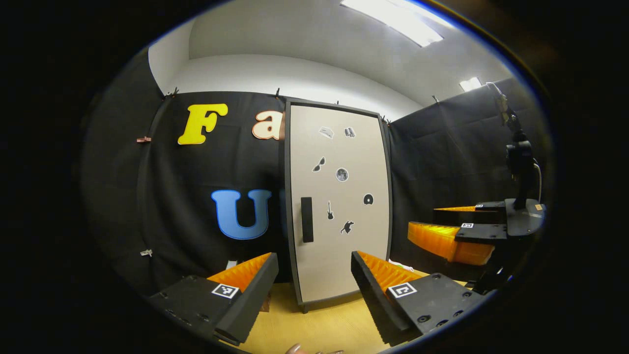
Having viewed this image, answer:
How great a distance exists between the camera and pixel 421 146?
1023 millimetres

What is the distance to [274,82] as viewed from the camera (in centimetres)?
98.2

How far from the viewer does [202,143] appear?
27.89 inches

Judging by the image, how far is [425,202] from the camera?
0.987 meters

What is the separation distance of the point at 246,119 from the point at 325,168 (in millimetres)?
688

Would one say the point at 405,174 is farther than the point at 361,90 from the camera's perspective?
No

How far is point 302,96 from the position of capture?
1097mm

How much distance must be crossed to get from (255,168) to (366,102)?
1421 millimetres

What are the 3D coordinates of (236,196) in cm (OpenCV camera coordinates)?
(-41.2, 7.9, 78.2)

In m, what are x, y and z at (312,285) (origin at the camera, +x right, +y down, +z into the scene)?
(0.001, 0.411, 0.450)

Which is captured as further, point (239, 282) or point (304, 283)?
point (304, 283)

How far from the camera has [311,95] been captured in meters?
1.138

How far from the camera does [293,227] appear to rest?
448 mm

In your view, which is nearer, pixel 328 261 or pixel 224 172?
pixel 328 261

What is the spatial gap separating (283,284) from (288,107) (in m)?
0.994

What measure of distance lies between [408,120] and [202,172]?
1.599m

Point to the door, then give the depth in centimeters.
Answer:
(339, 201), 48.9 centimeters

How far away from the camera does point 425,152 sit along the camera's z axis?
987 mm
